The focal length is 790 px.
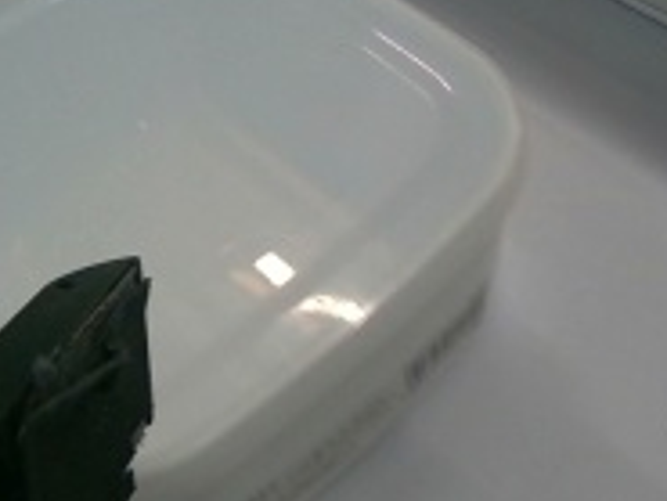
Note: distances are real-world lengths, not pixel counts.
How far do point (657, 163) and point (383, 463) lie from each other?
0.357 ft

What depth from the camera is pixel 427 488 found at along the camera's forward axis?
172mm

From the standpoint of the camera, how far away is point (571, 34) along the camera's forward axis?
9.38 inches

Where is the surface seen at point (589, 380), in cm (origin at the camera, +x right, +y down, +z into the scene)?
(5.9, 3.0, 17.9)

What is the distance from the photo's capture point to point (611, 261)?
0.195 meters

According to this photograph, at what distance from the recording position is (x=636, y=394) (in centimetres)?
17.6

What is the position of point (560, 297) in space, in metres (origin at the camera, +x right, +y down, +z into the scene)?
(0.056, 0.012, 0.192)

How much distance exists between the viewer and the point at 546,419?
176 millimetres

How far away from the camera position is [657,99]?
220 mm

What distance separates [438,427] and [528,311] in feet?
0.121

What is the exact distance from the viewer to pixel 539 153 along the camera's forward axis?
0.216 metres

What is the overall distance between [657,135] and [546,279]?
0.056m

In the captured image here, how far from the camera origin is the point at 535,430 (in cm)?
17.5

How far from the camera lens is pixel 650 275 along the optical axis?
19.1 cm

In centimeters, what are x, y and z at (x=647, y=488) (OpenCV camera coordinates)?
(6.7, 5.1, 16.5)
